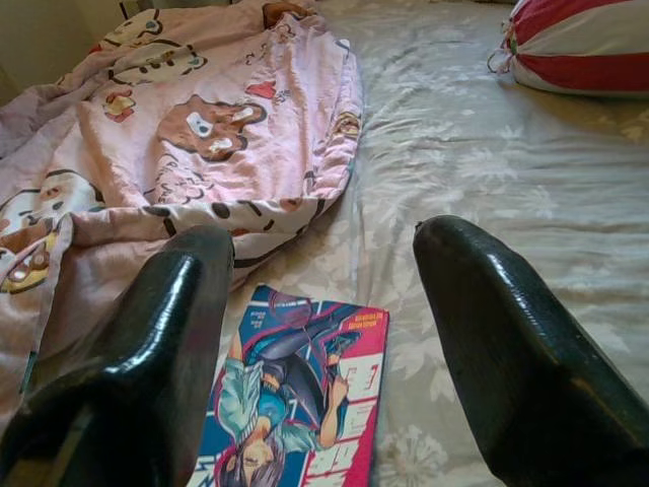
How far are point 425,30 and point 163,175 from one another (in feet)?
2.65

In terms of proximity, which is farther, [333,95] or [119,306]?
[333,95]

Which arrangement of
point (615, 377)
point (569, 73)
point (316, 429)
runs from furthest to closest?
point (569, 73) → point (316, 429) → point (615, 377)

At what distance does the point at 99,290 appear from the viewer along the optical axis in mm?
411

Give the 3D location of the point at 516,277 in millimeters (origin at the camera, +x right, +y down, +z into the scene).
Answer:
(33, 6, 67)

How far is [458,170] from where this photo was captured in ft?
1.99

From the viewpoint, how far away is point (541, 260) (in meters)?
0.47

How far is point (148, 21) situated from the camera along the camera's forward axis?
108.2 centimetres

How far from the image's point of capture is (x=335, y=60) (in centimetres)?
84.9

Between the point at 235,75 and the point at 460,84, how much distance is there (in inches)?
18.48

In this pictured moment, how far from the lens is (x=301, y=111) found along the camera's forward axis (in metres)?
0.73

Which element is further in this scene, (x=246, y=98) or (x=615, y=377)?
(x=246, y=98)

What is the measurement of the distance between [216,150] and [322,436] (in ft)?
1.57

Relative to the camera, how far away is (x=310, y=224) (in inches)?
21.14

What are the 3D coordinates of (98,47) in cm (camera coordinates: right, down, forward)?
(-57.8, -51.3, 106.9)

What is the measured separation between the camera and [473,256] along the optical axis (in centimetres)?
7.4

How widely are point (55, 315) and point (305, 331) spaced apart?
0.24 metres

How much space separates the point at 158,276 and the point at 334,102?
0.72 meters

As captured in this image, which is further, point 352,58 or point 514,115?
point 352,58

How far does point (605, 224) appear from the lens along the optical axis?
0.50 metres

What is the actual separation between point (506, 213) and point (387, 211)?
0.512ft

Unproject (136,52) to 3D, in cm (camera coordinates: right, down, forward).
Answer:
(-42.6, -44.3, 94.9)

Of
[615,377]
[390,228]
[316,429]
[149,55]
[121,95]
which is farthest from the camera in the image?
[149,55]
